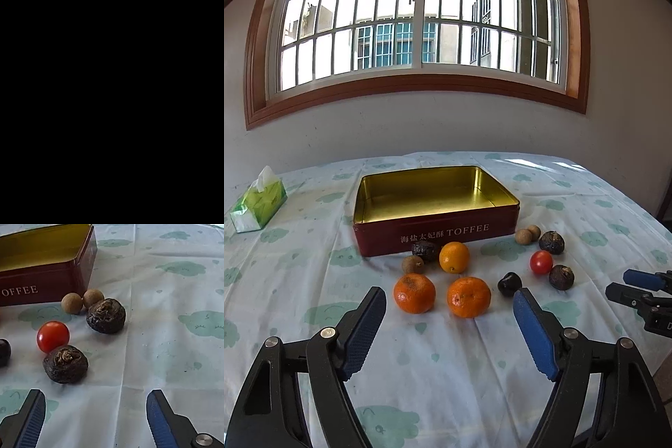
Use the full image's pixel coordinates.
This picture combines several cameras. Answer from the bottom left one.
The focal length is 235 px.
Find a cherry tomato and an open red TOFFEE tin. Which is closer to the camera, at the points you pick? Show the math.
Cherry tomato: pixel (53, 336), depth ≈ 20.0 cm
Open red TOFFEE tin: pixel (20, 297), depth ≈ 28.6 cm
Depths: 20.0 < 28.6
Answer: cherry tomato
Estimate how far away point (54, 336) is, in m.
0.200
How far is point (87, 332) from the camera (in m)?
0.234
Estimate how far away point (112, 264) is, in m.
0.336
